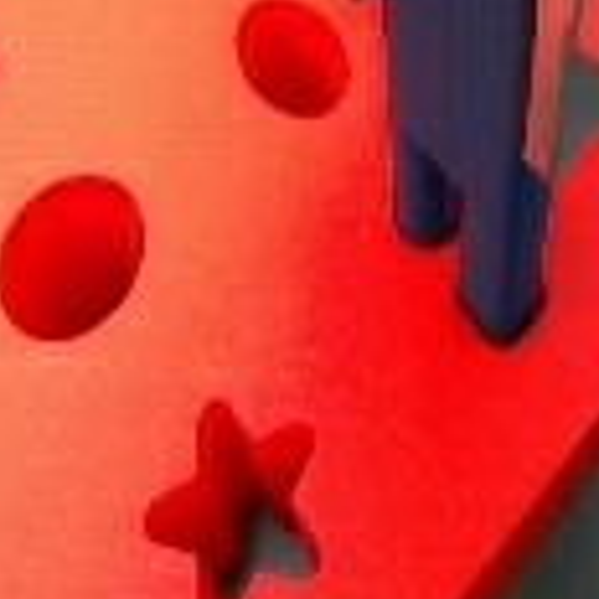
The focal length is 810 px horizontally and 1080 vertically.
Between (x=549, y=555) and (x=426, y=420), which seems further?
(x=549, y=555)

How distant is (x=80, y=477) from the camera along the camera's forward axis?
0.187 metres

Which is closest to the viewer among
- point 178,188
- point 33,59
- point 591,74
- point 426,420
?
point 591,74

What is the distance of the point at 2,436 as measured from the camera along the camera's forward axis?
0.635 ft

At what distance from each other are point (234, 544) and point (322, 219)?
0.216 ft

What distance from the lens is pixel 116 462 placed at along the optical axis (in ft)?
0.616

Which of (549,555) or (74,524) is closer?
(74,524)

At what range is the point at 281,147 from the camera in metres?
0.213

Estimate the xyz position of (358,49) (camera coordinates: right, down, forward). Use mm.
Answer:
(17, -53, 222)

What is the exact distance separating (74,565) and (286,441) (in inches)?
1.87

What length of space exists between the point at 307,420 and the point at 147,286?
48mm

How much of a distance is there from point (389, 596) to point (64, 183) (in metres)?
0.115

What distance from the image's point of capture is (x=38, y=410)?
7.66 inches

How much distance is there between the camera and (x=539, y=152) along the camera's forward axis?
12.7 cm

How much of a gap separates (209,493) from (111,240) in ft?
0.230

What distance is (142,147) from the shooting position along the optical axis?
218mm

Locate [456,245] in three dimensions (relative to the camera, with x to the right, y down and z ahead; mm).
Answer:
(39, -10, 196)

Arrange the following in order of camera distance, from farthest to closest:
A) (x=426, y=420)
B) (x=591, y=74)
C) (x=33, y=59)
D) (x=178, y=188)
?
(x=33, y=59), (x=178, y=188), (x=426, y=420), (x=591, y=74)

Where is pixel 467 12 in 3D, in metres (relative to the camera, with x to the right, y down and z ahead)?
(0.027, -0.035, 0.127)

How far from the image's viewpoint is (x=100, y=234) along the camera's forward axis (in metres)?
0.233

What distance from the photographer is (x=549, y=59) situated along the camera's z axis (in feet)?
0.366

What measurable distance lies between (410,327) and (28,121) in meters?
0.112

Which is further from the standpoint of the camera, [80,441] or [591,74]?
[80,441]
